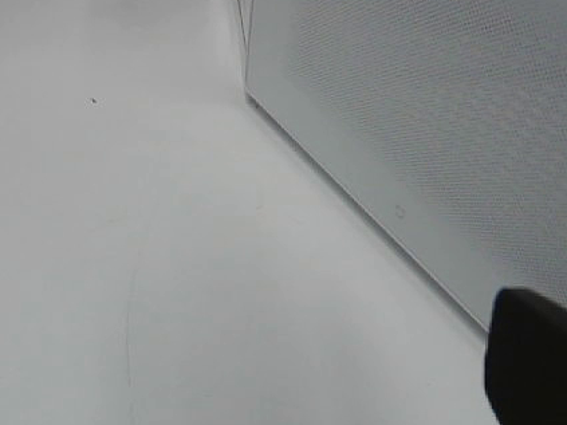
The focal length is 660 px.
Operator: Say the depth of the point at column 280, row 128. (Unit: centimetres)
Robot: ~53.2 centimetres
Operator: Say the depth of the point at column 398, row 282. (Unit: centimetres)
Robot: ~44.6 centimetres
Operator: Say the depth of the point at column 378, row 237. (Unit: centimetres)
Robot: ~46.9 centimetres
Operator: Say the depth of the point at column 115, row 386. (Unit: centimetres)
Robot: ~37.6 centimetres
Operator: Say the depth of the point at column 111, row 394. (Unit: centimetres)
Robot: ~37.2 centimetres
